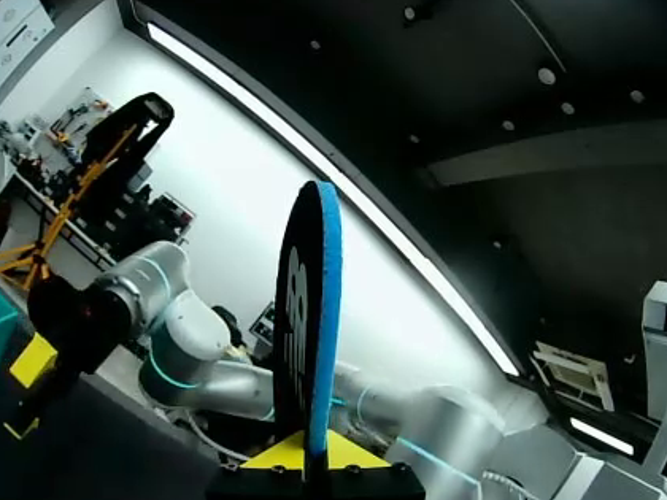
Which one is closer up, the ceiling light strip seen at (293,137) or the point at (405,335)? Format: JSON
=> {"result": "ceiling light strip seen at (293,137)"}
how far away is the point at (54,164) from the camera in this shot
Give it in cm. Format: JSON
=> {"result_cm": 225.3}
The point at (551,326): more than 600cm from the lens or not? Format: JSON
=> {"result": false}
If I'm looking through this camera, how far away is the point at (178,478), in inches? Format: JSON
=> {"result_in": 24.2}
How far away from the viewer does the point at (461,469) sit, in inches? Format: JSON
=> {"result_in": 11.4}
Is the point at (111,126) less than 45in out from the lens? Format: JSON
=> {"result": false}
